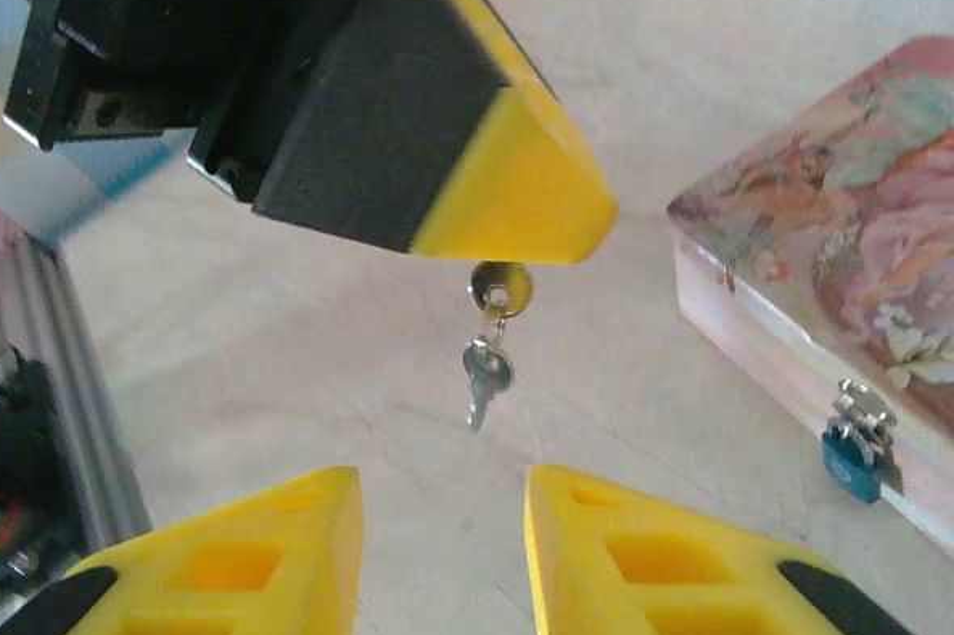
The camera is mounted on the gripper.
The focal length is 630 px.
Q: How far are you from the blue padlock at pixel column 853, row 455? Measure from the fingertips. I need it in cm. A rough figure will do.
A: 25 centimetres
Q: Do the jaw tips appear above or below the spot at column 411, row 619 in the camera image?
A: Above
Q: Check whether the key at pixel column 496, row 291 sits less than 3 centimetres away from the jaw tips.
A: Nope
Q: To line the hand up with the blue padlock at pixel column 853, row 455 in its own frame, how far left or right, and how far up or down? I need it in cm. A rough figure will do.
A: Right by 18 centimetres; down by 12 centimetres
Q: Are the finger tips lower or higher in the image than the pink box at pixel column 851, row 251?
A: Lower
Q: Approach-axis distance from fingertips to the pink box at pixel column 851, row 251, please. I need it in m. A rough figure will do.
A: 0.18 metres
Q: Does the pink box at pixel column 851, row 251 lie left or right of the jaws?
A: Right
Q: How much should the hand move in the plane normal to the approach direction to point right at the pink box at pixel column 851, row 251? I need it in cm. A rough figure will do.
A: Right by 18 centimetres; down by 4 centimetres
